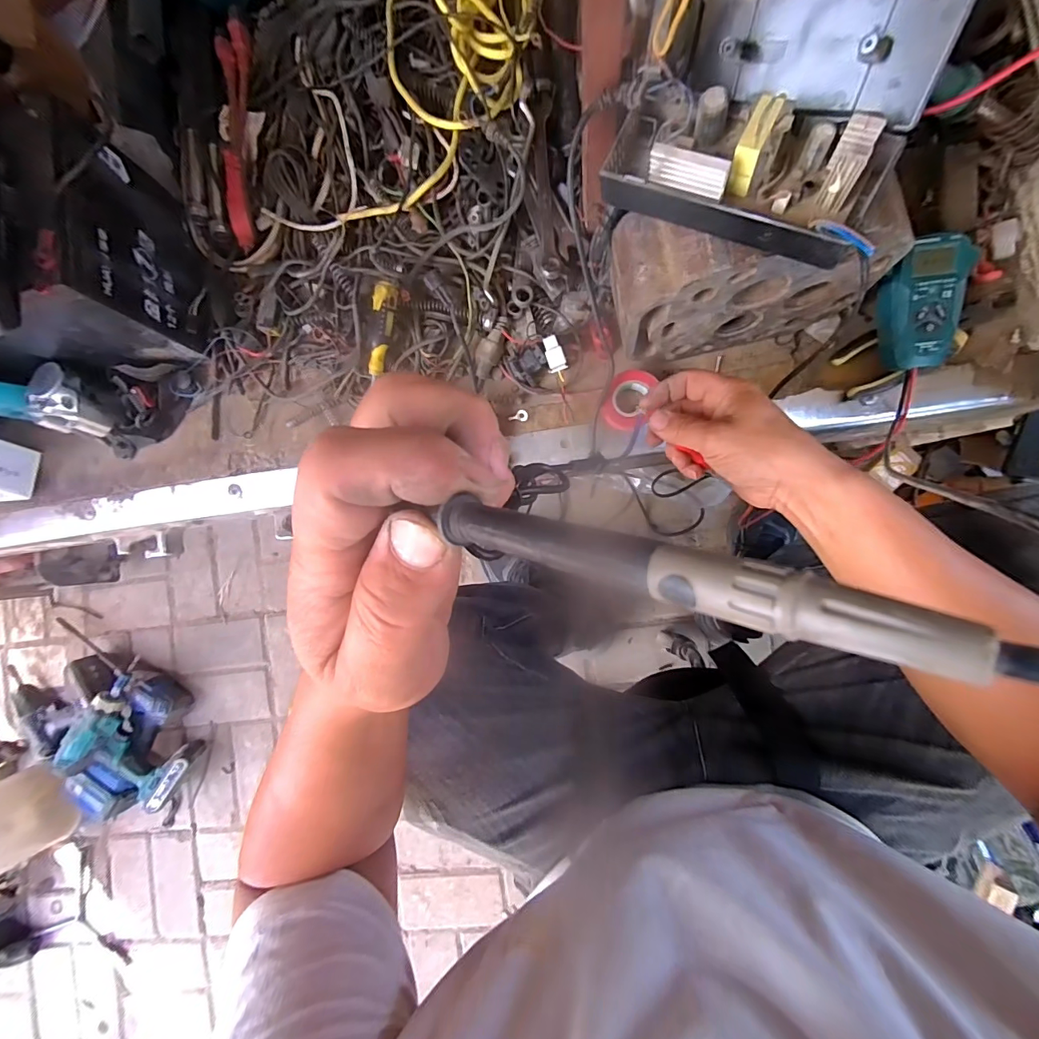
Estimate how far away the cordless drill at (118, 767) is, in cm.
81.9
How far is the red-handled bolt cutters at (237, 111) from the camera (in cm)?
50.6
